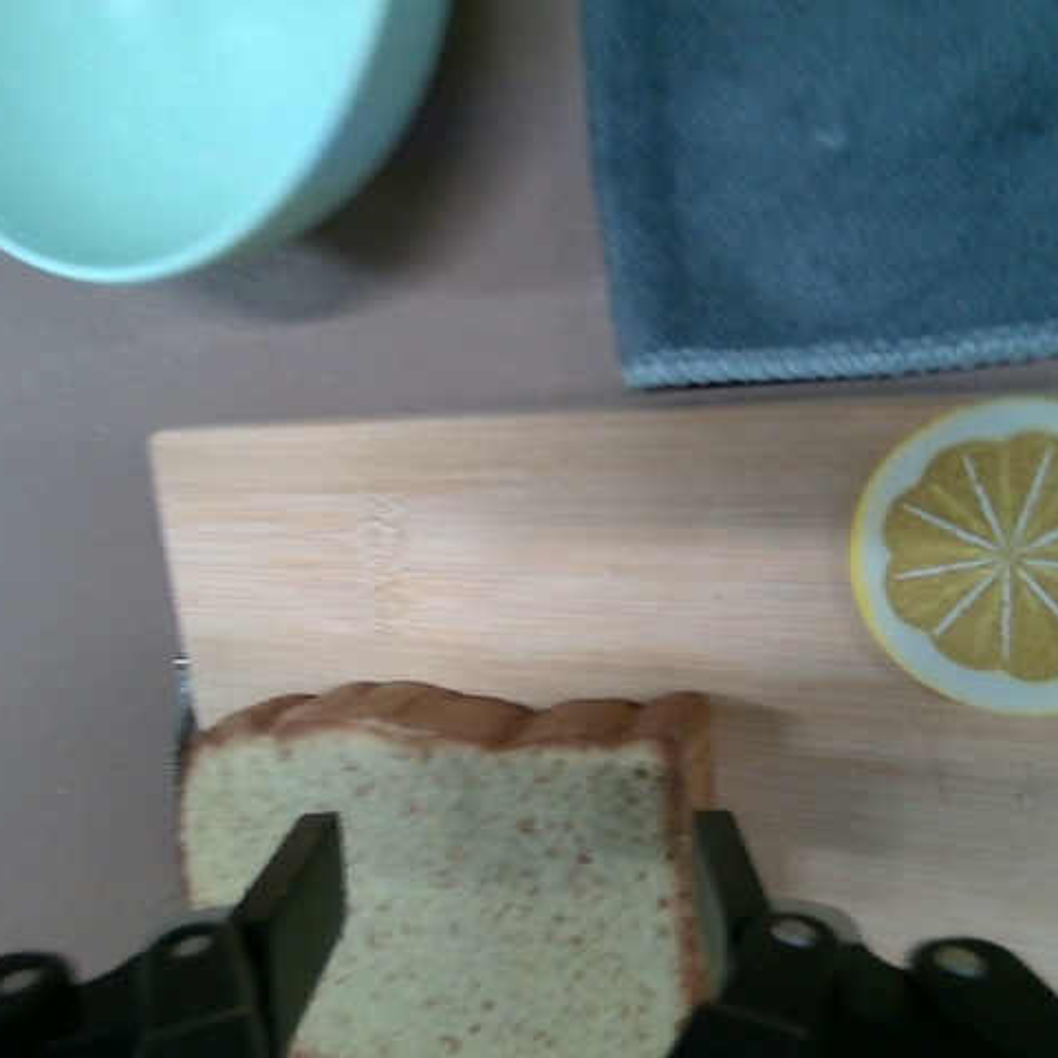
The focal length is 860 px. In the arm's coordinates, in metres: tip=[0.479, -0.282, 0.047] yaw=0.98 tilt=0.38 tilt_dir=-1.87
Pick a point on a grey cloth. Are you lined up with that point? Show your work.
Grey cloth: pixel (849, 188)
Where the gripper would land: (557, 790)
Offset right in the image ≈ 0.052 m
Offset up in the image ≈ 0.122 m
Image right, in the arm's axes = (cos(yaw), sin(yaw)) = (cos(0.98), sin(0.98)) = (0.557, 0.830)
Image up, in the arm's axes = (-sin(yaw), cos(yaw)) = (-0.830, 0.557)
Move = offset right · image right + offset up · image up = 0.052 · (0.557, 0.830) + 0.122 · (-0.830, 0.557) = (-0.072, 0.111) m
Target = tip + move = (0.479, -0.282) + (-0.072, 0.111) = (0.407, -0.171) m
Distance to move = √((-0.072)² + 0.111²) = 0.132 m
Lined up (within 0.02 m)? 0.132 ≥ 0.02, so no
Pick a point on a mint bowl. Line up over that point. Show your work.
Mint bowl: pixel (124, 142)
Where the gripper would land: (557, 790)
Offset right in the image ≈ -0.110 m
Offset up in the image ≈ 0.141 m
Image right, in the arm's axes = (cos(yaw), sin(yaw)) = (cos(0.98), sin(0.98)) = (0.557, 0.830)
Image up, in the arm's axes = (-sin(yaw), cos(yaw)) = (-0.830, 0.557)
Move = offset right · image right + offset up · image up = -0.110 · (0.557, 0.830) + 0.141 · (-0.830, 0.557) = (-0.178, -0.013) m
Target = tip + move = (0.479, -0.282) + (-0.178, -0.013) = (0.301, -0.295) m
Distance to move = √((-0.178)² + (-0.013)²) = 0.178 m
Lined up already (within 0.02 m)? 0.178 ≥ 0.02, so no
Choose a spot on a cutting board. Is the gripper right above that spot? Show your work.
Cutting board: pixel (536, 560)
Where the gripper would land: (557, 790)
Offset right in the image ≈ -0.012 m
Offset up in the image ≈ 0.046 m
Image right, in the arm's axes = (cos(yaw), sin(yaw)) = (cos(0.98), sin(0.98)) = (0.557, 0.830)
Image up, in the arm's axes = (-sin(yaw), cos(yaw)) = (-0.830, 0.557)
Move = offset right · image right + offset up · image up = -0.012 · (0.557, 0.830) + 0.046 · (-0.830, 0.557) = (-0.045, 0.016) m
Target = tip + move = (0.479, -0.282) + (-0.045, 0.016) = (0.434, -0.266) m
Distance to move = √((-0.045)² + 0.016²) = 0.048 m
Lined up (within 0.02 m)? 0.048 ≥ 0.02, so no
